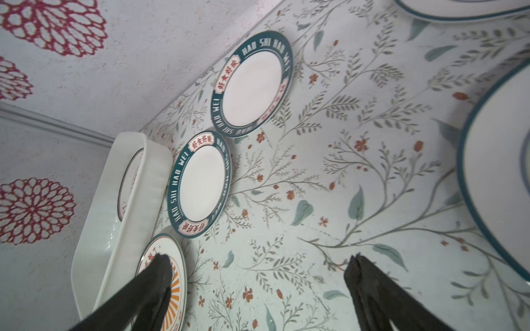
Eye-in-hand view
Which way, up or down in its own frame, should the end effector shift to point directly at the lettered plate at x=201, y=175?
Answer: Move down.
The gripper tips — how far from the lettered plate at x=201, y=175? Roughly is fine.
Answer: The gap is 0.28 meters.
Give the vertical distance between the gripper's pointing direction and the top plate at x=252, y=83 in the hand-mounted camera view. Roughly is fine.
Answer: Just 0.06 meters up.
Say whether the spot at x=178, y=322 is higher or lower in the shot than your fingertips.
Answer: In the shot, the spot at x=178, y=322 appears lower than the fingertips.
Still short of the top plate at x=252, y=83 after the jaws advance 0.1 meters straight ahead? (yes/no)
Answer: yes
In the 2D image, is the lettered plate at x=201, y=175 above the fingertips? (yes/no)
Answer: Yes.
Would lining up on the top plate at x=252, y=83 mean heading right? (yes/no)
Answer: no
